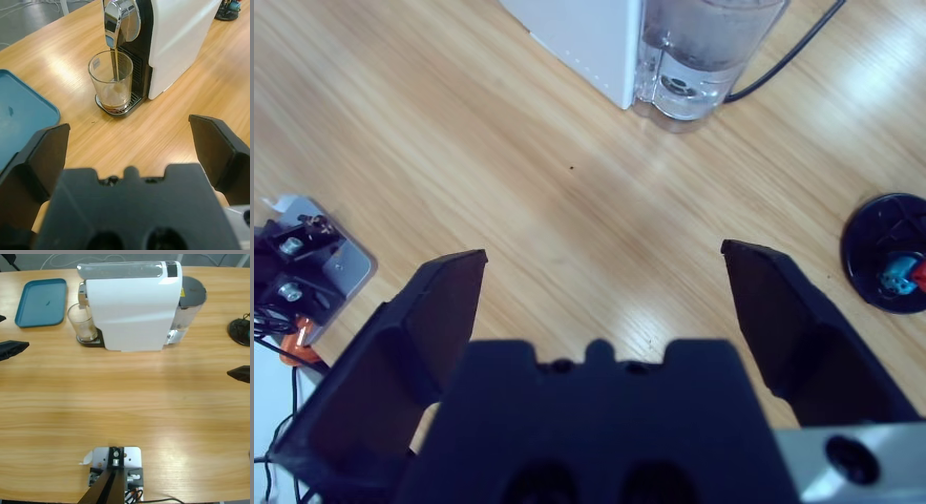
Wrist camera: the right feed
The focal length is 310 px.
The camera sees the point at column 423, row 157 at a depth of 30.9 centimetres.
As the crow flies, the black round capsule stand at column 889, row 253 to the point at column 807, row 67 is 19.1 centimetres.
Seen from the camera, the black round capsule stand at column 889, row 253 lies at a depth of 26.3 centimetres.
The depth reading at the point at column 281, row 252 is 26.8 centimetres.
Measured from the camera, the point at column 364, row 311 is 30.3 centimetres away.
